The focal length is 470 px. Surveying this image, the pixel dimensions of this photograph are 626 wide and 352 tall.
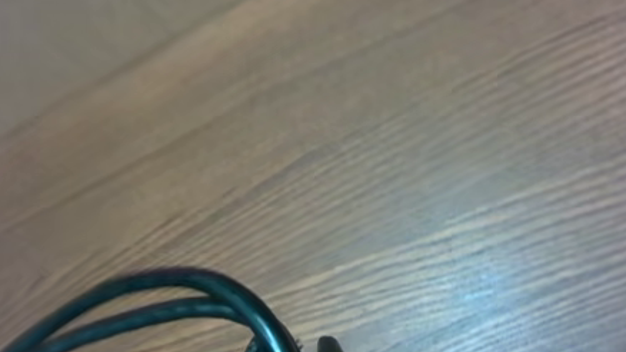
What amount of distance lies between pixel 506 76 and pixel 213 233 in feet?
1.00

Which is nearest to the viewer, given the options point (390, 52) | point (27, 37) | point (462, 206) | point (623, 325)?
point (623, 325)

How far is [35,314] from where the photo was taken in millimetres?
499

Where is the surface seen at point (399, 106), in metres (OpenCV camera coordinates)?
(0.080, -0.064, 0.434)

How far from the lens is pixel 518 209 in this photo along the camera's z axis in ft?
1.16

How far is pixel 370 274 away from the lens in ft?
1.24

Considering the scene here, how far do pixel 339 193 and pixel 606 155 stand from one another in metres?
0.21

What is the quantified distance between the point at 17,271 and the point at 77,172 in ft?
0.44

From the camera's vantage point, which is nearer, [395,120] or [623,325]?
[623,325]

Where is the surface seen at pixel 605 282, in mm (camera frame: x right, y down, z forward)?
(198, 72, 312)

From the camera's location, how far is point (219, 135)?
505 mm

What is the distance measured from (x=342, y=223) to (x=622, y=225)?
20.8 centimetres

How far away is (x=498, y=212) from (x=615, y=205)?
7.9 cm

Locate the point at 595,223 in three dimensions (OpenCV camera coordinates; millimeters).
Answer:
(202, 34, 330)

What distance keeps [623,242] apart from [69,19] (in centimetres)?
60.7

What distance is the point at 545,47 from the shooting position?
0.40 meters

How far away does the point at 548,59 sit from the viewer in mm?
397

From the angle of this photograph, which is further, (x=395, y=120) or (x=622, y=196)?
(x=395, y=120)

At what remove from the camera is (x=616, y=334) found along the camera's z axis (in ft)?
0.98

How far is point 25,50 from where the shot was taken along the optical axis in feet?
1.88

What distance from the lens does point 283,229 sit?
0.42 meters

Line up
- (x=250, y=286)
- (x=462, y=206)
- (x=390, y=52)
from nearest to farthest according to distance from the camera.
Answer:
(x=462, y=206)
(x=250, y=286)
(x=390, y=52)
